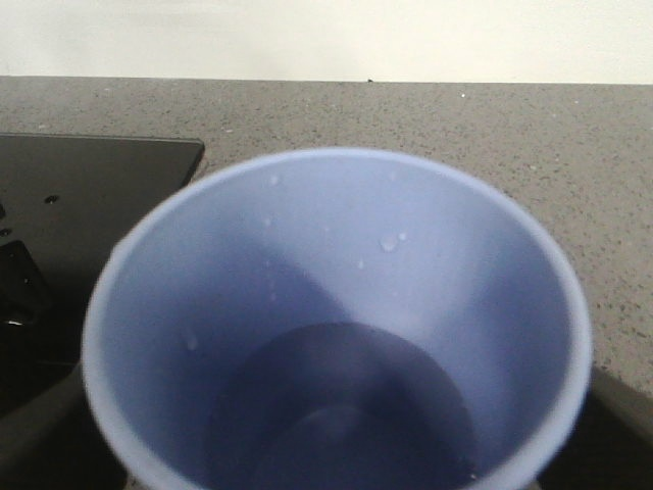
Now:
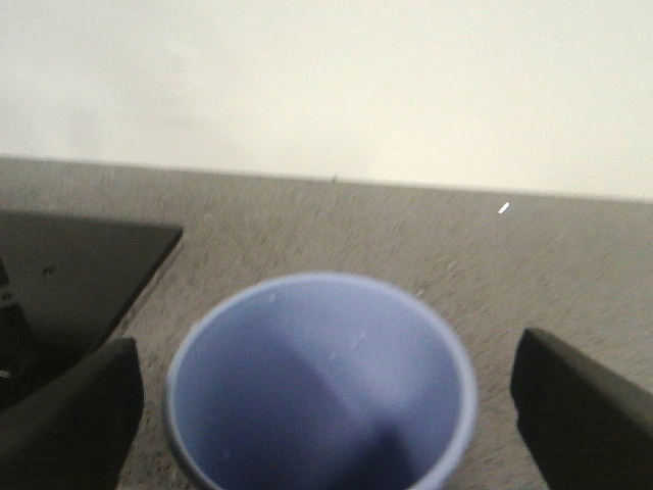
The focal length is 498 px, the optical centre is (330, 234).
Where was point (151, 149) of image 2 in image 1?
[150, 56]
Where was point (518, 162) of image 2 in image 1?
[590, 47]
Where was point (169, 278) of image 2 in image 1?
hidden
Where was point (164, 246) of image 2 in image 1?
[186, 164]
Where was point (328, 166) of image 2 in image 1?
[362, 66]
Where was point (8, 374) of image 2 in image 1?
[19, 322]
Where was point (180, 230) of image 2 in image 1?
[200, 146]
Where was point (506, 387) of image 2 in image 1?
[641, 302]
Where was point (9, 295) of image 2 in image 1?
[6, 230]
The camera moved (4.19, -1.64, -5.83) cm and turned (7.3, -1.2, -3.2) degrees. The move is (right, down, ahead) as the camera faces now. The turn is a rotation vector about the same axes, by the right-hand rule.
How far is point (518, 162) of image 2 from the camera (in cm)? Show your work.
Match in image 1: (590, 47)
Lens distortion: small
Corrected for the turn = (590, 47) rotated by (-7.3, 1.2, 3.2) degrees = (602, 129)
Shift in x = 602 - 518 = 84 px
Pixels from centre = 602 - 330 = 272 px
Depth = (focal length · move right - pixels from centre · move ahead) / shift = (498 · 4.19 - 272 · (-5.83)) / 84 = (2086.62 - (-1585.76)) / 84 = 3672.38 / 84 = 43.7 cm
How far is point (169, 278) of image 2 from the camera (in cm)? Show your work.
Match in image 1: hidden, so can't triangulate
Depth by eye ≈ 34.7 cm
